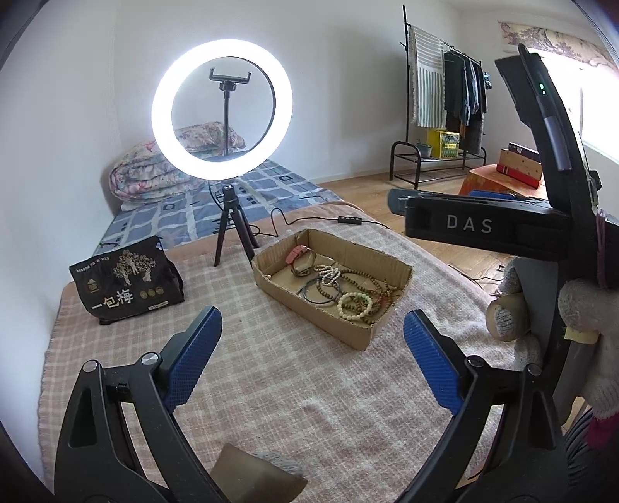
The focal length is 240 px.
- Find the real distance, not the image one, between the shallow cardboard tray located at (335, 317) and the small tripod located at (241, 226). (Unit: centimetres) Format: JSON
- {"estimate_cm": 27.1}
- In this picture, how far from the camera is the black snack bag located at (128, 280), in centimetres? Format: JSON
- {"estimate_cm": 36.8}
- Which is farther away in this picture, the pink watch located at (296, 254) or the spot at pixel (415, 73)? Format: JSON
- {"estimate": "spot at pixel (415, 73)"}
- nearer the camera? the shallow cardboard tray located at (335, 317) or the small tripod located at (241, 226)
Format: JSON
- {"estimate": "shallow cardboard tray"}
- Could you estimate how far the spot at pixel (394, 112) is from the camera, in centimetres? Format: JSON
- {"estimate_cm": 200.1}
- Does the camera see the spot at pixel (262, 297) at a greater distance than the spot at pixel (473, 271)? Format: JSON
- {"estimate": false}
